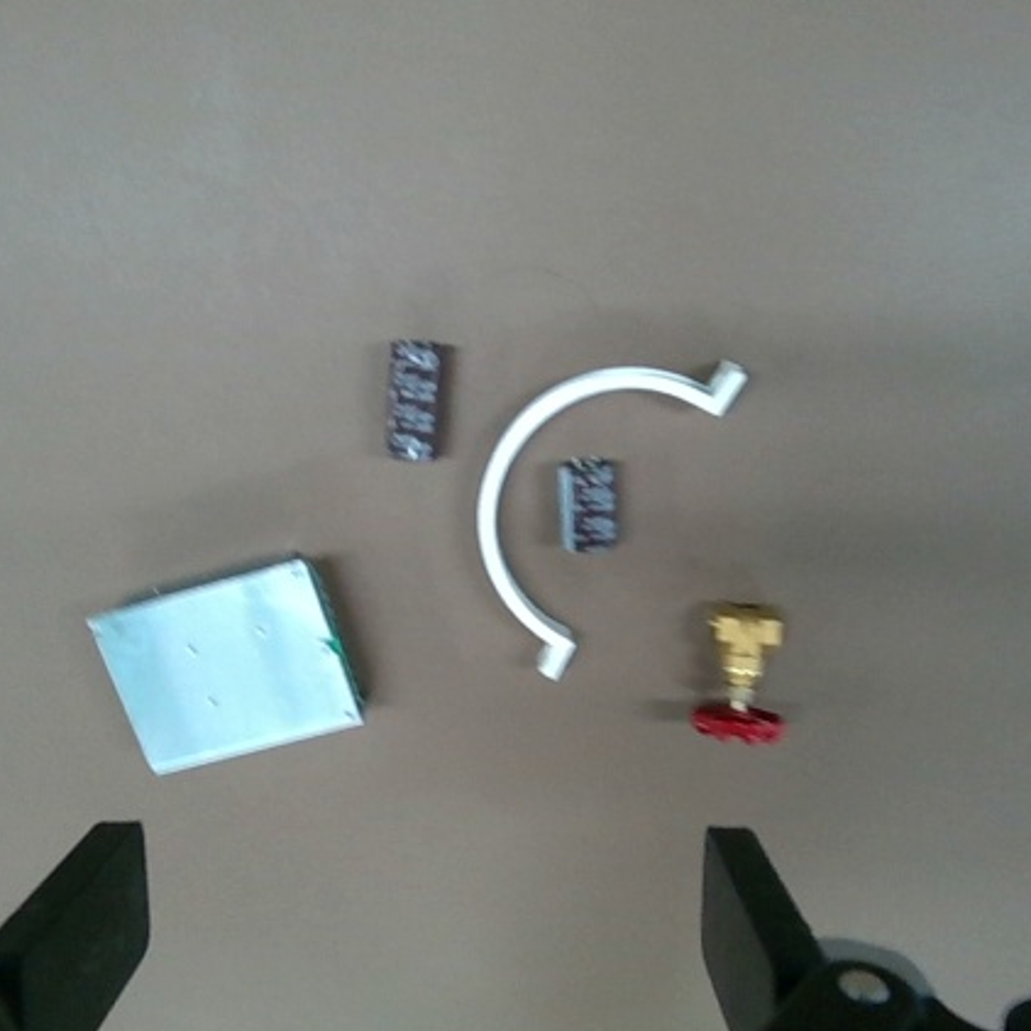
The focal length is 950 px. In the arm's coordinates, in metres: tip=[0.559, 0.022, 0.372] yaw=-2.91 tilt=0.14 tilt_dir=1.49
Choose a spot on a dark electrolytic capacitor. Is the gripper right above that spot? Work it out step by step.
Dark electrolytic capacitor: at (587, 480)
Going straight down, the gripper lands at: (491, 493)
Offset right in the image ≈ 0.052 m
Offset up in the image ≈ 0.007 m
Image right, in the arm's axes = (cos(yaw), sin(yaw)) = (cos(-2.91), sin(-2.91)) = (-0.973, -0.230)
Image up, in the arm's axes = (-sin(yaw), cos(yaw)) = (0.230, -0.973)
Move = offset right × image right + offset up × image up = 0.052 × (-0.973, -0.230) + 0.007 × (0.230, -0.973) = (-0.049, -0.019) m
Goal = tip + move = (0.559, 0.022) + (-0.049, -0.019) = (0.510, 0.003) m
Length of the move = √((-0.049)² + (-0.019)²) = 0.053 m
Lined up (within 0.02 m)? 0.053 ≥ 0.02, so no
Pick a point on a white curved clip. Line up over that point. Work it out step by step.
White curved clip: at (729, 377)
Going straight down, the gripper lands at: (491, 493)
Offset right in the image ≈ 0.125 m
Offset up in the image ≈ 0.060 m
Image right, in the arm's axes = (cos(yaw), sin(yaw)) = (cos(-2.91), sin(-2.91)) = (-0.973, -0.230)
Image up, in the arm's axes = (-sin(yaw), cos(yaw)) = (0.230, -0.973)
Move = offset right × image right + offset up × image up = 0.125 × (-0.973, -0.230) + 0.060 × (0.230, -0.973) = (-0.108, -0.087) m
Goal = tip + move = (0.559, 0.022) + (-0.108, -0.087) = (0.451, -0.065) m
Length of the move = √((-0.108)² + (-0.087)²) = 0.139 m
Lined up before the move (within 0.02 m)? 0.139 ≥ 0.02, so no
